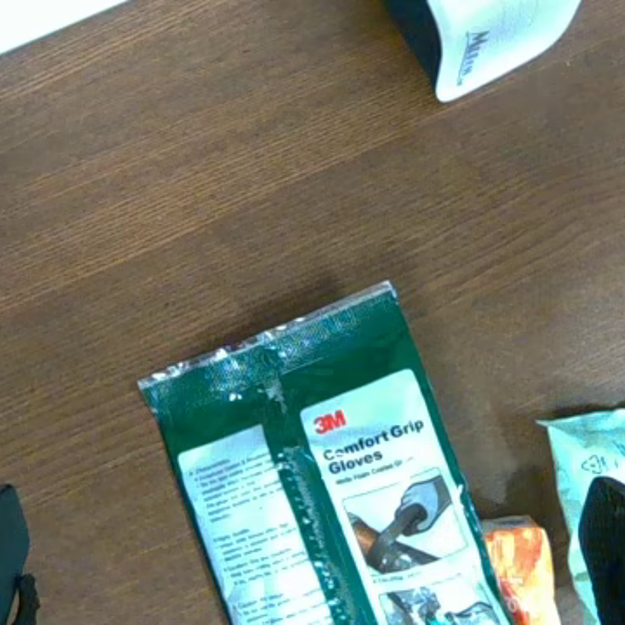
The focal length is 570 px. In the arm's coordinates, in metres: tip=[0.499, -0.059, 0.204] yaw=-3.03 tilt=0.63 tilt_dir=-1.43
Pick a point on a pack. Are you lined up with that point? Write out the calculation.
Pack: at (330, 509)
Going straight down, the gripper lands at: (311, 446)
Offset right in the picture ≈ 0.010 m
Offset up in the picture ≈ -0.029 m
Picture right, in the arm's axes = (cos(yaw), sin(yaw)) = (cos(-3.03), sin(-3.03)) = (-0.994, -0.111)
Picture up, in the arm's axes = (-sin(yaw), cos(yaw)) = (0.111, -0.994)
Move = offset right × picture right + offset up × picture up = 0.010 × (-0.994, -0.111) + (-0.029) × (0.111, -0.994) = (-0.013, 0.028) m
Target = tip + move = (0.499, -0.059) + (-0.013, 0.028) = (0.486, -0.031) m
Distance to move = √((-0.013)² + 0.028²) = 0.031 m
Lined up (within 0.02 m)? 0.031 ≥ 0.02, so no
